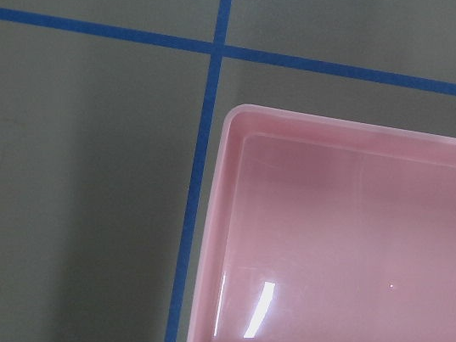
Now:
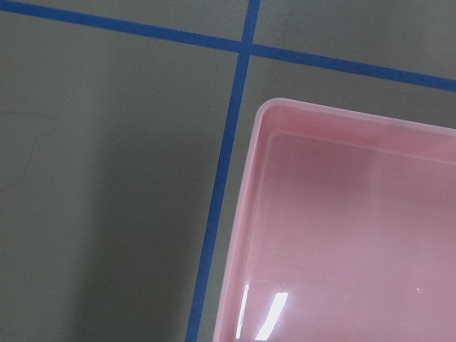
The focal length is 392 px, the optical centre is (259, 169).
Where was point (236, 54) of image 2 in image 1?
[208, 56]
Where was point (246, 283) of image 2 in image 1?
[222, 285]
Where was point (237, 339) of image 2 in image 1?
[215, 339]
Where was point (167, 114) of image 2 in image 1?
[140, 118]
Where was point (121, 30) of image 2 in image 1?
[90, 32]
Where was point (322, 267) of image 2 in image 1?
[298, 267]
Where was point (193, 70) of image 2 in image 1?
[165, 72]
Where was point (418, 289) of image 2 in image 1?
[392, 285]
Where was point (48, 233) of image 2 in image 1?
[22, 240]
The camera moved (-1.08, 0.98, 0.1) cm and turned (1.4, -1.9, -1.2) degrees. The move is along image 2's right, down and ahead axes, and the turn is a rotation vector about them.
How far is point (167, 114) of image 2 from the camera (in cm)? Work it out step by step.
Match in image 1: (140, 118)
Lens distortion: small
Corrected for the turn = (140, 118) rotated by (-1.4, 1.9, 1.2) degrees = (155, 126)
Disparity in x = 155 − 167 = -12 px
Pixels from centre = 155 − 259 = -104 px
Depth = (focal length × move right − pixels from centre × move ahead) / disparity = (392 × (-1.08) − (-104) × 0.1) / (-12) = (-423.36 − (-10.4)) / (-12) = -412.96 / (-12) = 34.4 cm
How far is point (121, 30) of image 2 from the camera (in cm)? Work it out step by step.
Match in image 1: (90, 32)
Lens distortion: small
Corrected for the turn = (90, 32) rotated by (-1.4, 1.9, 1.2) degrees = (109, 41)
Disparity in x = 109 − 121 = -12 px
Pixels from centre = 109 − 259 = -150 px
Depth = (focal length × move right − pixels from centre × move ahead) / disparity = (392 × (-1.08) − (-150) × 0.1) / (-12) = (-423.36 − (-15)) / (-12) = -408.36 / (-12) = 34.0 cm
